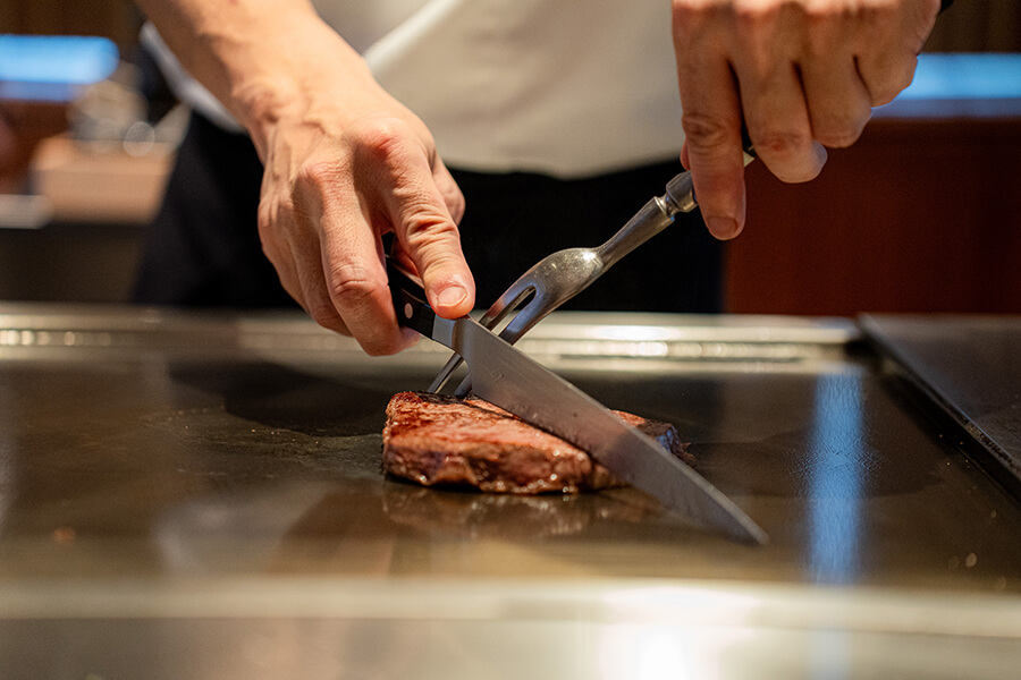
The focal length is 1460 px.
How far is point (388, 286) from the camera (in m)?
0.807
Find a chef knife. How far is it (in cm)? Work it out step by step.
Pixel: (572, 414)
Edge pixels: (388, 274), (762, 543)
Size in pixels = √((762 - 388)² + (543 - 274)²) = 461 px
Physical size ≈ 22.1 cm
Depth = focal length × physical size / size in pixels = 1460 × 22.1 / 461 = 70.0 cm
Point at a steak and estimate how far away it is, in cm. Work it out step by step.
Pixel: (494, 447)
Edge pixels: (382, 435), (689, 460)
Size in pixels = √((689 - 382)² + (460 - 435)²) = 308 px
Physical size ≈ 14.5 cm
Depth = focal length × physical size / size in pixels = 1460 × 14.5 / 308 = 68.7 cm
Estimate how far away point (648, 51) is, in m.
1.016
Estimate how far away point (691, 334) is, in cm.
97.5
